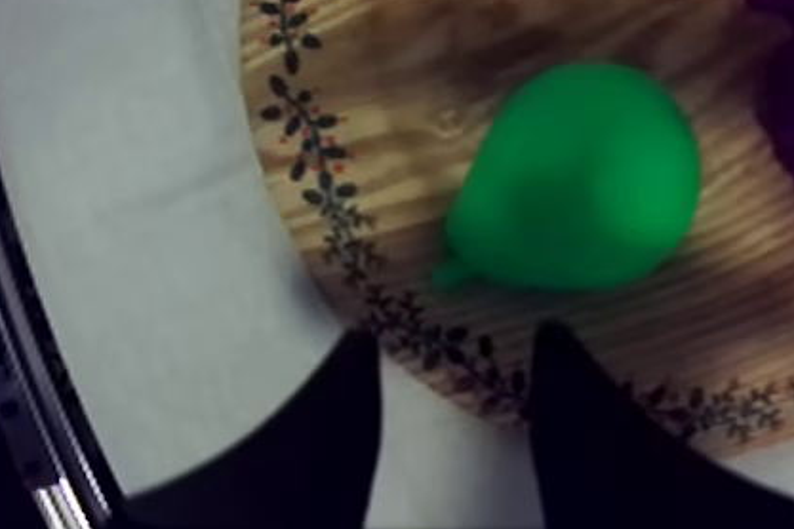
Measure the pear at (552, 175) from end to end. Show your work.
Physical size ~ 6.4 cm
Edges: (469, 173), (699, 181)
Apparent size = sqrt((699 - 469)**2 + (181 - 173)**2) = 230 px
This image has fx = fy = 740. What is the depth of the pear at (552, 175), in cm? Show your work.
Depth = focal length * physical size / apparent size = 740 * 6.4 / 230 = 20.6 cm
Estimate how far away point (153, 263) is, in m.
0.27
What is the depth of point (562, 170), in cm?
19.2
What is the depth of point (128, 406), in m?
0.27
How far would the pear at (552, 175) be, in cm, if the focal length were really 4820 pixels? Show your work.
Depth = focal length * physical size / apparent size = 4820 * 6.4 / 230 = 134.1 cm
